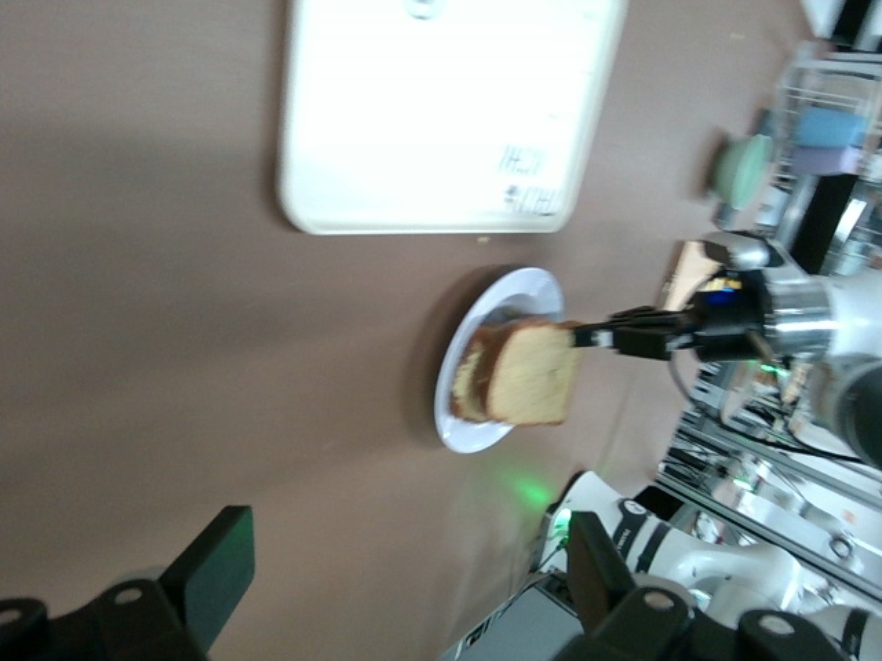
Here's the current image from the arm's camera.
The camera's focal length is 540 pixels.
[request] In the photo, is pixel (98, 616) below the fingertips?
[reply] yes
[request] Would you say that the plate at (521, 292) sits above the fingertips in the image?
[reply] yes
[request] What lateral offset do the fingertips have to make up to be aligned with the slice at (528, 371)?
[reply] 9.5 centimetres right
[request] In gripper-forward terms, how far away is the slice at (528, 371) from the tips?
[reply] 38.7 centimetres
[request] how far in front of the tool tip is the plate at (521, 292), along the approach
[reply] 42.3 centimetres
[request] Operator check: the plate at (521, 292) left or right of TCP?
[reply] right
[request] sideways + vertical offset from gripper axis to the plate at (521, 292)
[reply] 9.2 centimetres right and 7.3 centimetres up
